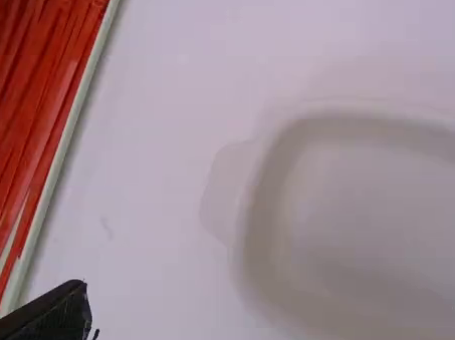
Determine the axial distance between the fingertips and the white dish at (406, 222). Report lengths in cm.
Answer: About 14.2 centimeters.
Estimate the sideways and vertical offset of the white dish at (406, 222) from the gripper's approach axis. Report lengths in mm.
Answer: 83 millimeters right; 78 millimeters down.
